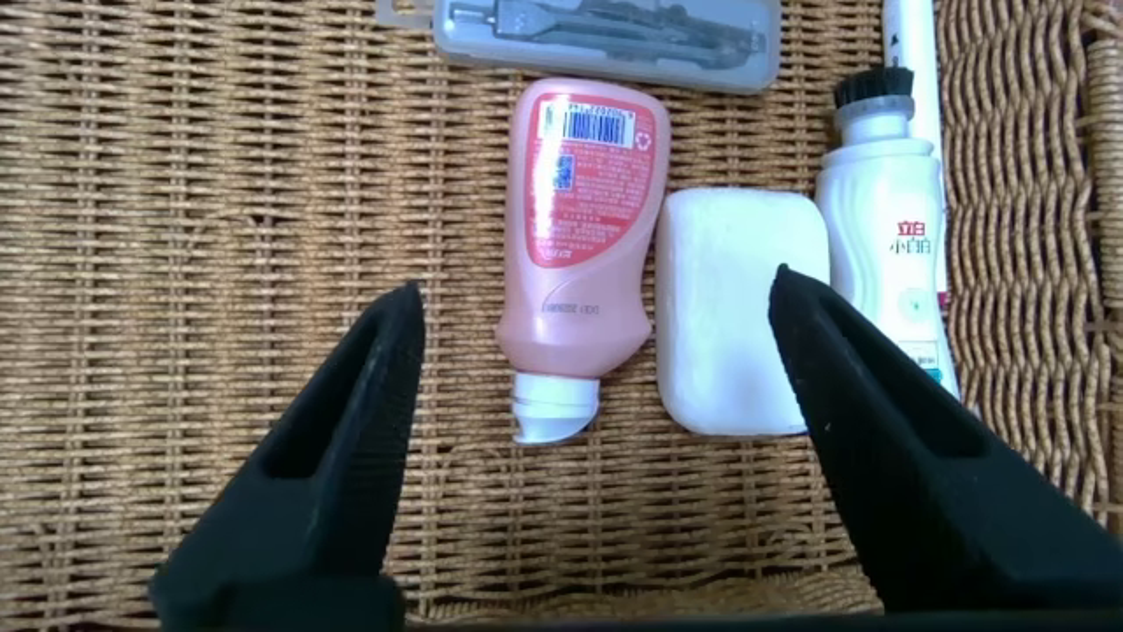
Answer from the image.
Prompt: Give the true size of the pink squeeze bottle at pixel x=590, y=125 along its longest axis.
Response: Roughly 0.115 m

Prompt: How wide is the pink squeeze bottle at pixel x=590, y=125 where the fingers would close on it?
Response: Roughly 0.045 m

